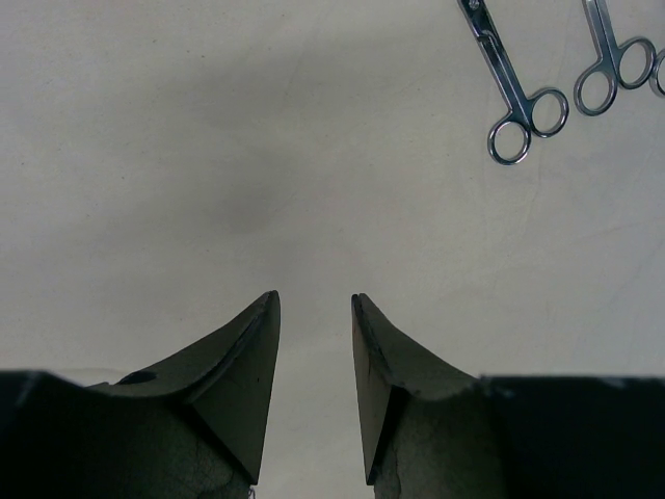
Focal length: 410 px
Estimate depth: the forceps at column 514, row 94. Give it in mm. 225 mm
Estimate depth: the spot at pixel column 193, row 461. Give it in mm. 61 mm
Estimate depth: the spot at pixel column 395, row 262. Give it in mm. 245 mm
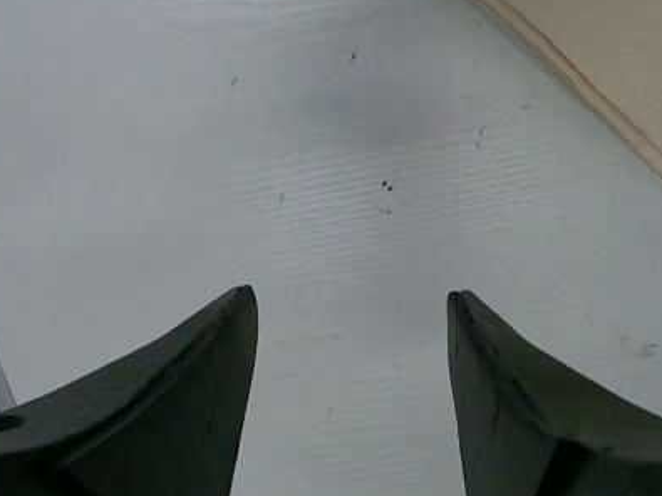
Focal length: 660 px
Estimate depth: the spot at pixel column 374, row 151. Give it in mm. 254 mm
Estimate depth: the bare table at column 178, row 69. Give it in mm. 249 mm
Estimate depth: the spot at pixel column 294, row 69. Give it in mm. 246 mm
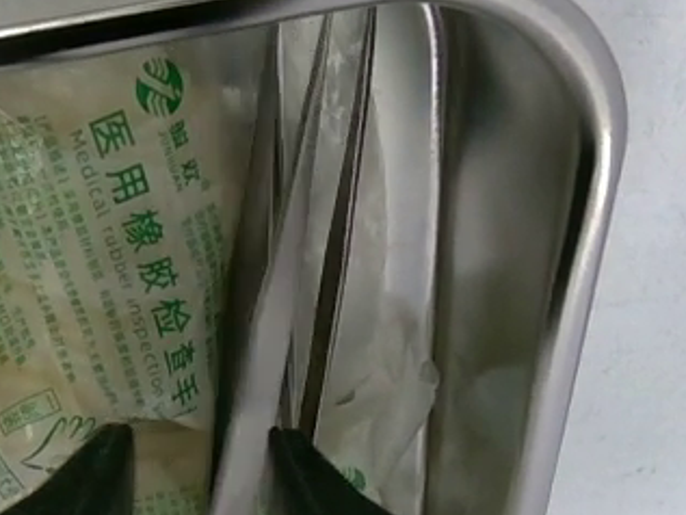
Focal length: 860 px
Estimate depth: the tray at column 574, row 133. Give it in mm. 116 mm
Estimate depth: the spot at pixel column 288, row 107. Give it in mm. 139 mm
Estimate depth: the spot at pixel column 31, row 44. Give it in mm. 88 mm
